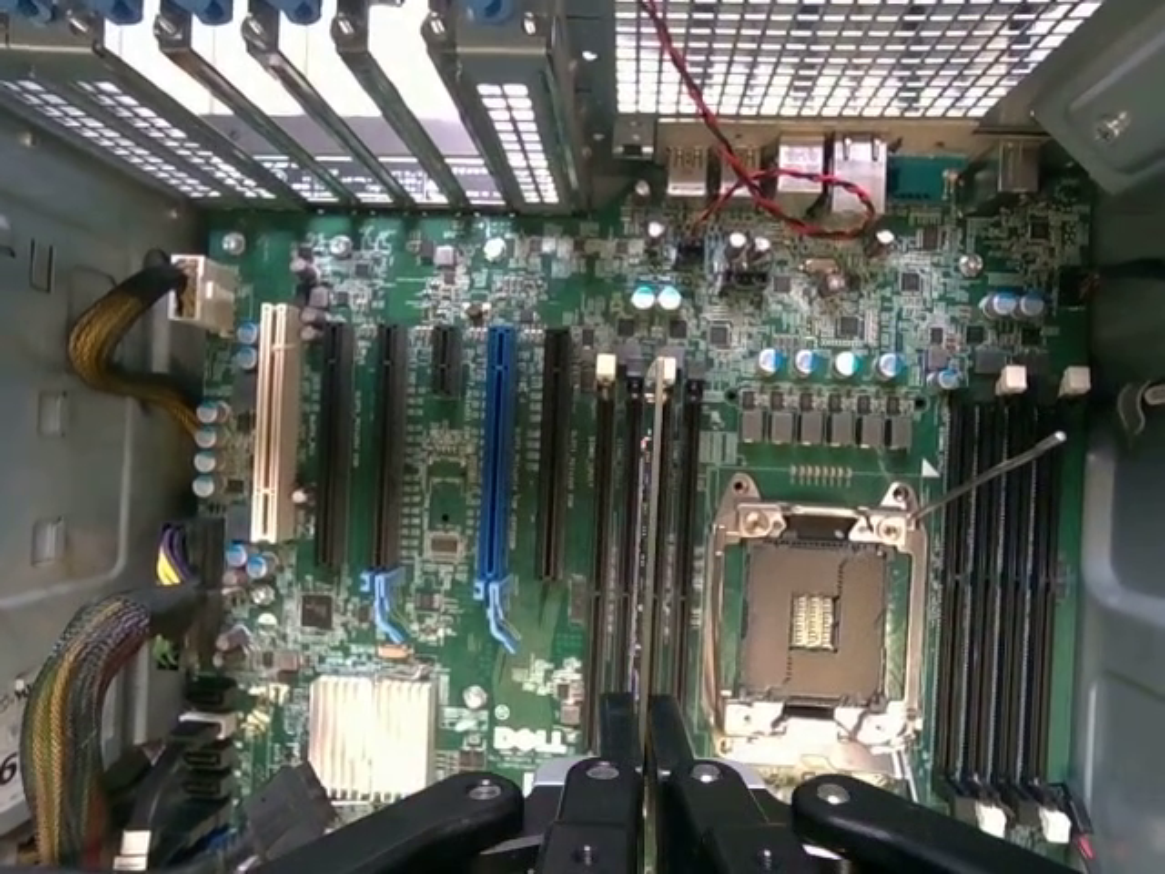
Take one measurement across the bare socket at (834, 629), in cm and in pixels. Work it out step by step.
True span ≈ 7.8 cm
Endpoints: (702, 624), (922, 633)
Apparent span = √((922 − 702)² + (633 − 624)²) = 220 px
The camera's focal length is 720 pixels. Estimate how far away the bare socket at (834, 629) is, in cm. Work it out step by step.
Distance = focal length × true span / apparent span = 720 × 7.8 / 220 = 25.5 cm
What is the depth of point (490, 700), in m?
0.265
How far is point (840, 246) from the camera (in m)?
0.257
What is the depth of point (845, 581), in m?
0.255
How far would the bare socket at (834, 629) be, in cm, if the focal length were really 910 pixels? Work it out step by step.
Distance = focal length × true span / apparent span = 910 × 7.8 / 220 = 32.3 cm
